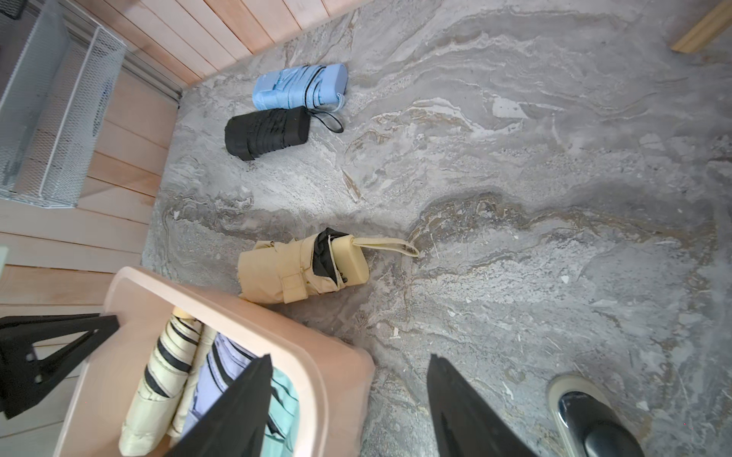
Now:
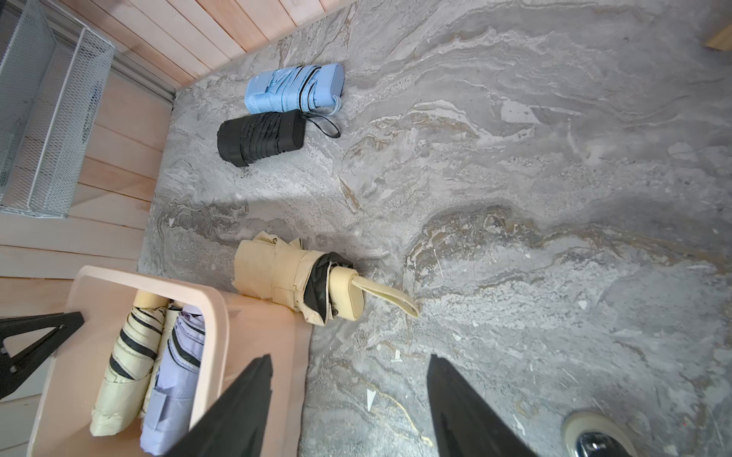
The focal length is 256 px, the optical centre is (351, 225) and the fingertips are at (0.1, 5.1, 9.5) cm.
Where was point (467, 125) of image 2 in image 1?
[461, 120]
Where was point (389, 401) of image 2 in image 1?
[388, 376]
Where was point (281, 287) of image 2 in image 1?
[289, 275]
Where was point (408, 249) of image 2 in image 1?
[407, 234]
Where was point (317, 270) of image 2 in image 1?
[319, 246]
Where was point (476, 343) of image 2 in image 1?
[469, 318]
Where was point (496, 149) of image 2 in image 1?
[488, 141]
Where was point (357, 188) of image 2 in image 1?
[359, 179]
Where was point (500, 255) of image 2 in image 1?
[491, 237]
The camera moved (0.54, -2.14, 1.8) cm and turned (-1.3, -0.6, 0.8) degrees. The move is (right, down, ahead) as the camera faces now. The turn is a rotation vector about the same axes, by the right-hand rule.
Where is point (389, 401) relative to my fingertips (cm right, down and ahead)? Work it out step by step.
In image 1: (388, 376)
Lens distortion: small
Without the rotation = (388, 376) rotated by (1.3, 0.6, -0.8) degrees = (392, 368)
Parallax in y = 368 - 401 = -33 px
Pixels from centre = 368 - 225 = 143 px
Depth = (focal length × move down - pixels from centre × move ahead) / parallax = (256 × (-2.14) - 143 × 1.8) / (-33) = (-547.84 - 257.4) / (-33) = -805.24 / (-33) = 24.4 cm
Right of the camera ≈ 3.7 cm
Down from the camera ≈ 15.7 cm
Offset = (right, down, depth) - fingertips = (3.7, 15.7, 24.4) - (0.1, 5.1, 9.5) = (3.6, 10.6, 14.9) cm
Between the fingers? no
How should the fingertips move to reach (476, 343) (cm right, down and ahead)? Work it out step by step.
In image 1: (469, 318)
Lens distortion: small
Without the rotation = (469, 318) rotated by (1.3, 0.6, -0.8) degrees = (473, 310)
Parallax in y = 310 - 343 = -33 px
Pixels from centre = 310 - 225 = 85 px
Depth = (focal length × move down - pixels from centre × move ahead) / parallax = (256 × (-2.14) - 85 × 1.8) / (-33) = (-547.84 - 153) / (-33) = -700.84 / (-33) = 21.2 cm
Right of the camera ≈ 10.4 cm
Down from the camera ≈ 9.2 cm
Offset = (right, down, depth) - fingertips = (10.4, 9.2, 21.2) - (0.1, 5.1, 9.5) = (10.3, 4.1, 11.7) cm
Between the fingers? no
